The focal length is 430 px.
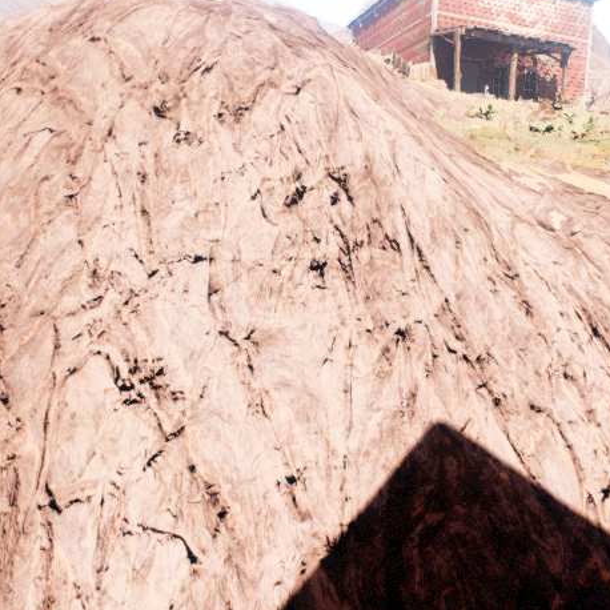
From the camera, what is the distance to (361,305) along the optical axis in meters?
3.76

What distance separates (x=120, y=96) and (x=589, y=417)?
5576 millimetres

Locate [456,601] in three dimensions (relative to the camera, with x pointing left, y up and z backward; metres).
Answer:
(-1.04, -2.01, -3.14)

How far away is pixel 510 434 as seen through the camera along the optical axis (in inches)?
140

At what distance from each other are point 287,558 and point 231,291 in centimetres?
205

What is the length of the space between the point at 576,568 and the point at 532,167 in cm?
489

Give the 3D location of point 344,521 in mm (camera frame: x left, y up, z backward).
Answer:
(-295, -1573, -3331)

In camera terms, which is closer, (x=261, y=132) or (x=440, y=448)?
(x=440, y=448)

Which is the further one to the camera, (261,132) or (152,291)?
(261,132)

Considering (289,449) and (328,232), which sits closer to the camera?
(289,449)

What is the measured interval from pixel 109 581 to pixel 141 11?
19.8ft

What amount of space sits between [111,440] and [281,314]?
1597 mm

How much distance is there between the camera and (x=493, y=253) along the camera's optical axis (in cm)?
411

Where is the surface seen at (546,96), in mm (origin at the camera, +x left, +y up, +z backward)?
(-12472, 10775, -20589)

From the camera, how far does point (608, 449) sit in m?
3.60

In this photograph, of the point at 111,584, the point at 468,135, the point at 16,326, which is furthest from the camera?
the point at 468,135

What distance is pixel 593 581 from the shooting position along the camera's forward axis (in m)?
3.27

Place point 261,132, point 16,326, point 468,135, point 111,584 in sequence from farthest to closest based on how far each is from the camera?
1. point 468,135
2. point 261,132
3. point 16,326
4. point 111,584

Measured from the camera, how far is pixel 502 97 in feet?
64.3

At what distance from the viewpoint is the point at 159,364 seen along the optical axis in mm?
3567

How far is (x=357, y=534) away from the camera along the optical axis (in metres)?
3.29

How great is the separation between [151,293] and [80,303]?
2.02 ft

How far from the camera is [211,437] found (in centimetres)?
343
